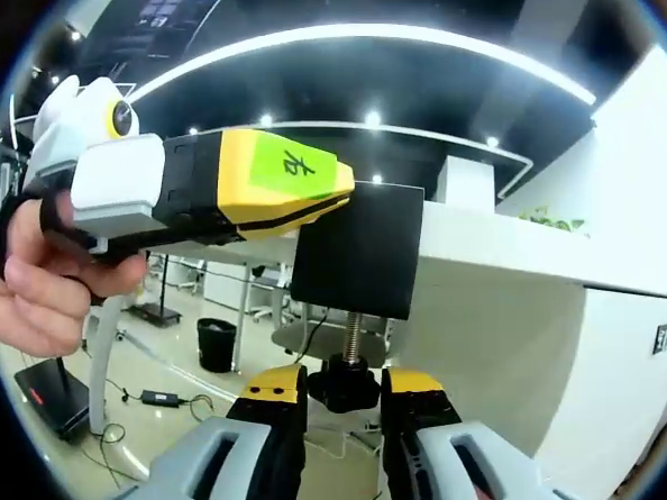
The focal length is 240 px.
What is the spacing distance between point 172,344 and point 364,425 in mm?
1264

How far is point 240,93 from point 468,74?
2.92m

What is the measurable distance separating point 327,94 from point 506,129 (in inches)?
100.91

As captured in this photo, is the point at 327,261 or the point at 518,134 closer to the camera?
the point at 327,261

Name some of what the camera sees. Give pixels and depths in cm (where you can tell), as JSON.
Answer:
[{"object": "black knob", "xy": [344, 387], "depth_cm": 9.0}, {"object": "white desk", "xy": [505, 285]}]

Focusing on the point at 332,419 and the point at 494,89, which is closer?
the point at 332,419

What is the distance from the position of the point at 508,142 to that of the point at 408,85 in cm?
182.7

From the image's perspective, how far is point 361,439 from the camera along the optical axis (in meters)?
0.76

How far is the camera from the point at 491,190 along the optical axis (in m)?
3.01

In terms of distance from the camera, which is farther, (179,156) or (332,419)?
(332,419)

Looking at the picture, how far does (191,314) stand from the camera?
75.02 inches

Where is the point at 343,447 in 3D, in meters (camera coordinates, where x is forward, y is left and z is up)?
(0.697, -0.024, -0.782)

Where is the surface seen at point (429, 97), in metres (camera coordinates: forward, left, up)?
(2.325, -1.160, 1.912)

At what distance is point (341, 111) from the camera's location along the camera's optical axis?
2902 mm

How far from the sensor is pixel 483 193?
3013 mm

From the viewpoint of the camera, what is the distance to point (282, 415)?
64mm

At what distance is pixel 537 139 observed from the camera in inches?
89.22

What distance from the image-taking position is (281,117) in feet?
10.23
